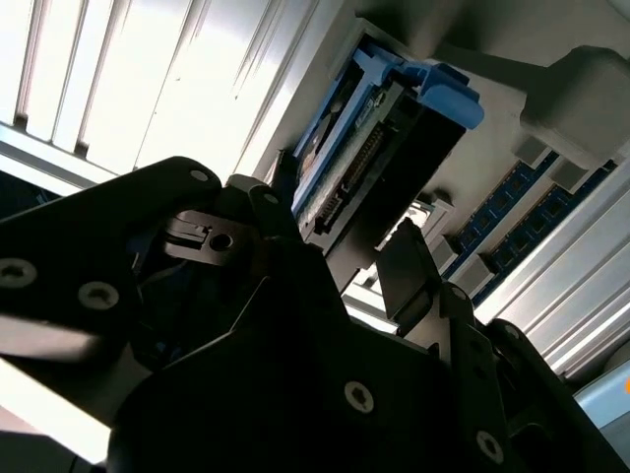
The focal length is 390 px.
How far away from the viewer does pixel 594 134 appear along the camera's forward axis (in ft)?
0.393

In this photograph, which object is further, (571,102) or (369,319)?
(369,319)

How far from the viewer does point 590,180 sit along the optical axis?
0.830 feet

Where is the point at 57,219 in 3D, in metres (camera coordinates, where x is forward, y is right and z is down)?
(0.072, -0.048, -0.003)

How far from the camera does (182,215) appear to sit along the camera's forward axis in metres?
0.098

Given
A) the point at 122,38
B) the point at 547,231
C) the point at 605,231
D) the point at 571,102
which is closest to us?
the point at 571,102

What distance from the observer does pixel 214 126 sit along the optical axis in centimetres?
26.3

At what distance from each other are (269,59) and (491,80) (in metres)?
0.139

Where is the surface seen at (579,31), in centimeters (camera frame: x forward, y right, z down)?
(23.2, 16.0, -12.2)

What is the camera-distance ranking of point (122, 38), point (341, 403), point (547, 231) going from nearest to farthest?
point (341, 403), point (122, 38), point (547, 231)

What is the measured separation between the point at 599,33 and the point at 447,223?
147 mm

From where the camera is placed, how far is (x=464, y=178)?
277mm

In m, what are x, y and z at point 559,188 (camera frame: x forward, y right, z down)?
(0.273, 0.174, -0.032)

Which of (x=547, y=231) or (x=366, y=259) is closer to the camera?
(x=366, y=259)

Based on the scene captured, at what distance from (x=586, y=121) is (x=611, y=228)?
0.803ft

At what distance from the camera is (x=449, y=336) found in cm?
9.3

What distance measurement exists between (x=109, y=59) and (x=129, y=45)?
16 mm

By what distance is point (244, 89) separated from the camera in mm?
251

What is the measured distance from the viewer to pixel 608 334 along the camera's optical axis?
36.4cm

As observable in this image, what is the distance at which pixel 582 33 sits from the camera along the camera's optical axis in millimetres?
233

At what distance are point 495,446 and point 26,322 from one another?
78 mm

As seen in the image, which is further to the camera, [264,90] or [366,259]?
[264,90]

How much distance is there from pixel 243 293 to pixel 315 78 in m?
0.185
